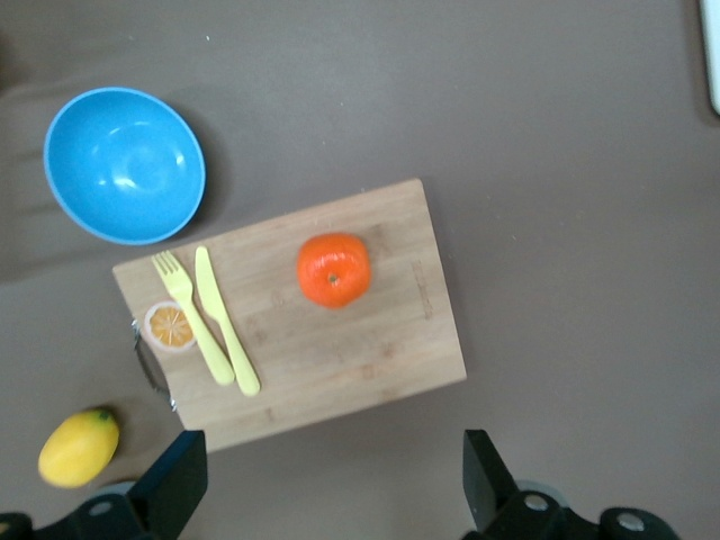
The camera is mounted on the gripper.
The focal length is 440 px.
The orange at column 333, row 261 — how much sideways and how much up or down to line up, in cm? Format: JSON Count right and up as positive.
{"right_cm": -1.8, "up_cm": 5.3}
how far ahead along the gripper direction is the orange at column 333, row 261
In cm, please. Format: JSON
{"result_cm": 24.2}
